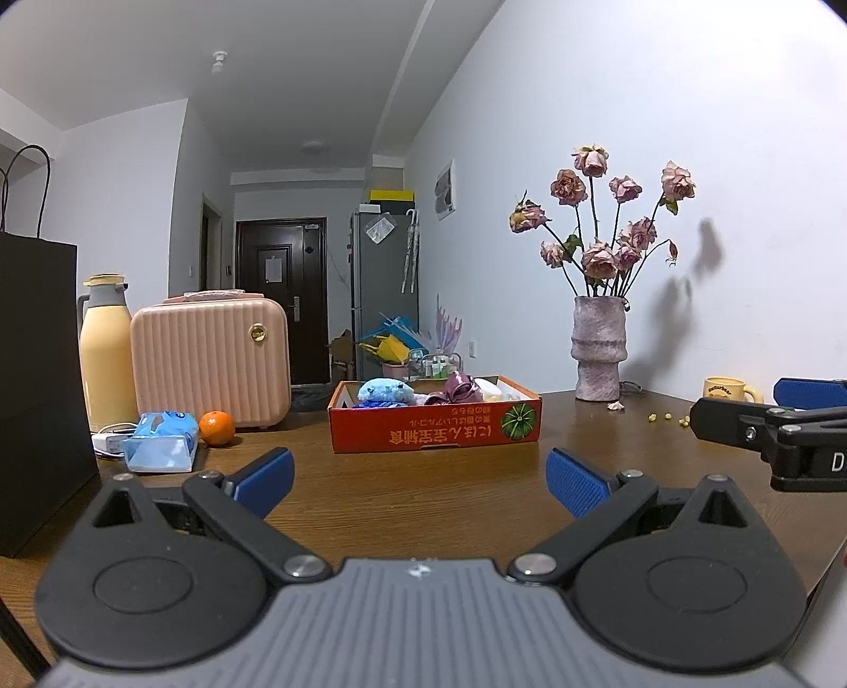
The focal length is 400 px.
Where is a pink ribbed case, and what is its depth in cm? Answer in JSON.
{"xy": [198, 356], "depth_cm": 61.8}
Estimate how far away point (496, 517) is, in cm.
38.0
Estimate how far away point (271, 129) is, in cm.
313.6
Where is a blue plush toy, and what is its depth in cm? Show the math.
Position in the image: (380, 388)
Edge pixels: (359, 388), (413, 392)
Apparent size = sqrt((413 - 359)^2 + (392 - 388)^2) = 54 px
True size ≈ 9.0 cm
Distance = focal length * true size / apparent size = 400 * 9.0 / 54 = 66.7 cm
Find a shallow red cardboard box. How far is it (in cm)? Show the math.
Position in the image: (407, 428)
Edge pixels: (329, 418), (541, 409)
Apparent size = sqrt((541 - 329)^2 + (418 - 409)^2) = 212 px
True size ≈ 32.3 cm
Distance = focal length * true size / apparent size = 400 * 32.3 / 212 = 60.9 cm
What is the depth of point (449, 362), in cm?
235.1
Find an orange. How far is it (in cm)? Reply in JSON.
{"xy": [216, 424], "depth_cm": 57.2}
